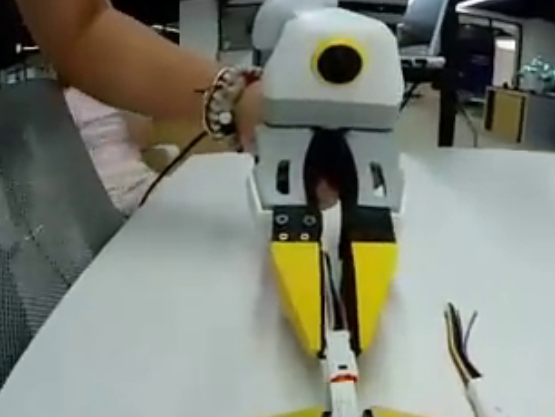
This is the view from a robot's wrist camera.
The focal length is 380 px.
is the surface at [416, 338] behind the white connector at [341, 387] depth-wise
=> Yes.
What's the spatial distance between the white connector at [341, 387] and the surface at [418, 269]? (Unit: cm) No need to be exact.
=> ~14 centimeters
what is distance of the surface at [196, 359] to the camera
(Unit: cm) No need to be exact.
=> Around 18 centimeters.
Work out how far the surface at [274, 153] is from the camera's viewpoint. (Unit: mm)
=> It's 203 millimeters away.
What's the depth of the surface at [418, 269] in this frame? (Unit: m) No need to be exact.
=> Depth: 0.25 meters.
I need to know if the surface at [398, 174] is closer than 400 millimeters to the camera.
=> Yes.
